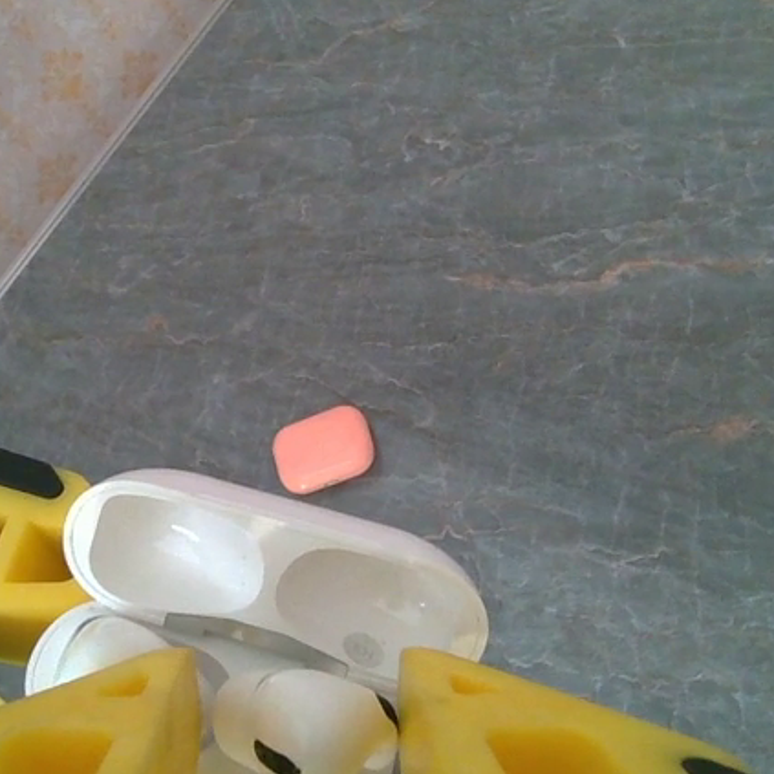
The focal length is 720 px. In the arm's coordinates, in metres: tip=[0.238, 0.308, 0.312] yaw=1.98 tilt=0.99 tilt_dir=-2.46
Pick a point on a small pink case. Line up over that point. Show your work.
Small pink case: at (322, 449)
Spot straight below the gripper: (308, 685)
Offset right in the image ≈ -0.095 m
Offset up in the image ≈ 0.165 m
Image right, in the arm's axes = (cos(yaw), sin(yaw)) = (cos(1.98), sin(1.98)) = (-0.398, 0.917)
Image up, in the arm's axes = (-sin(yaw), cos(yaw)) = (-0.917, -0.398)
Move = offset right × image right + offset up × image up = -0.095 × (-0.398, 0.917) + 0.165 × (-0.917, -0.398) = (-0.113, -0.153) m
Goal = tip + move = (0.238, 0.308) + (-0.113, -0.153) = (0.125, 0.155) m
Length of the move = √((-0.113)² + (-0.153)²) = 0.190 m
Lined up to begin with (within 0.02 m)? 0.190 ≥ 0.02, so no
